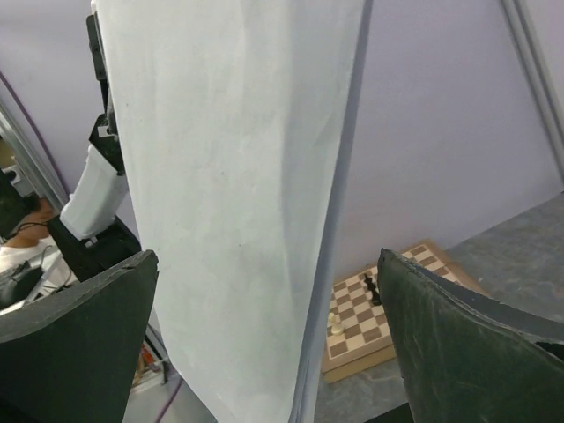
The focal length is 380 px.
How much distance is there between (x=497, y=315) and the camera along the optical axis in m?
0.08

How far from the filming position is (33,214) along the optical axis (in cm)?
73.0

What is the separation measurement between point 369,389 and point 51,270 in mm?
603

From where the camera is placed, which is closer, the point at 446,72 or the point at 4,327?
the point at 4,327

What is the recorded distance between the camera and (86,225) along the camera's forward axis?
0.52 metres

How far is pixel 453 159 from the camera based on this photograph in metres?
0.84

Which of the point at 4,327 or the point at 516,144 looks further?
the point at 516,144

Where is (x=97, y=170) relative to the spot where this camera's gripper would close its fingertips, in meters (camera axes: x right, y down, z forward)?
(-0.225, -0.069, 0.318)

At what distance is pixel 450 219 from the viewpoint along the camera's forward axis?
869 mm

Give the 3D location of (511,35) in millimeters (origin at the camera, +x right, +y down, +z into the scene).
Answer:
(463, -355, 780)

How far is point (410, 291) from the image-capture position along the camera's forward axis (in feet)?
0.38

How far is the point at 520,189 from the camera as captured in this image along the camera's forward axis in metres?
0.86

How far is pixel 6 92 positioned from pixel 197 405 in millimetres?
750

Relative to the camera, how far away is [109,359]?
0.10m

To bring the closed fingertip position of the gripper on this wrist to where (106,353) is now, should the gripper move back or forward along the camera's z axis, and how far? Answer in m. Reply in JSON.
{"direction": "back", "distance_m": 0.048}

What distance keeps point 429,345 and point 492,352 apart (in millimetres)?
30

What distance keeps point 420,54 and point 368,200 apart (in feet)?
1.04

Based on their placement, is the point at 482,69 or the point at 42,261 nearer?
the point at 42,261

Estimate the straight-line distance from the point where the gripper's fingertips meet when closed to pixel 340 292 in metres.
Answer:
0.70

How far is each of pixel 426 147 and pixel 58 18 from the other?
2.633 ft

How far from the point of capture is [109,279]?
10.6 cm

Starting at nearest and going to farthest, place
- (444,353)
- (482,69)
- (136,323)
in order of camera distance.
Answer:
(444,353)
(136,323)
(482,69)

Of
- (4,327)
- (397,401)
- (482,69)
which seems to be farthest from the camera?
(482,69)

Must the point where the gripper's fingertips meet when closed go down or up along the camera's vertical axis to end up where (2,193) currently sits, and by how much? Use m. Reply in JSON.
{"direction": "up", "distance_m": 0.053}

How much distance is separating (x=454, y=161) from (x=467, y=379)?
83.9cm

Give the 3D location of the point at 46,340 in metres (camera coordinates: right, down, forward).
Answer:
(-0.047, 0.026, 0.074)

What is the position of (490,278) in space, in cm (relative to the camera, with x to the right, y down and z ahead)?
(35.5, 11.5, 65.7)
